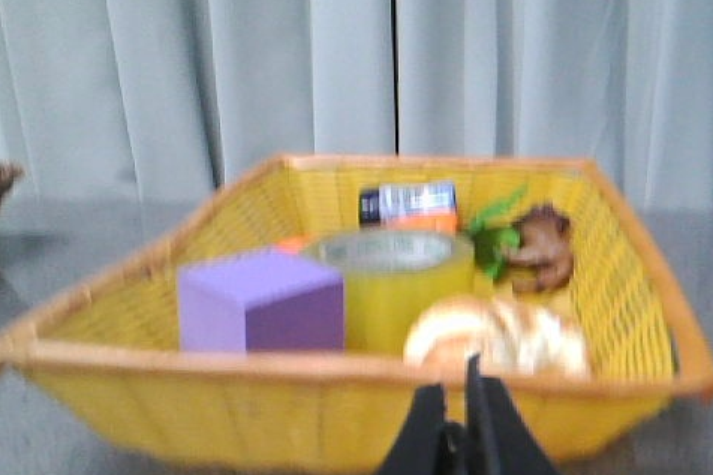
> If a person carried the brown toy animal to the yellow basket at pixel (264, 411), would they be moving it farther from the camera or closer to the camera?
Closer.
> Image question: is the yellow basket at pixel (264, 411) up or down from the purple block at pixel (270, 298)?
Down.
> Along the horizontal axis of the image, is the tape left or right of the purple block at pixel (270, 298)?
Right.
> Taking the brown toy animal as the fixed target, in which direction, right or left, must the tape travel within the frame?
Right.
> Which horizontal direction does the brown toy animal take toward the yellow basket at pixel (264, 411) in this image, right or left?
Left.
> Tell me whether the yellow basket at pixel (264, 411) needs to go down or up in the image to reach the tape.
Up.
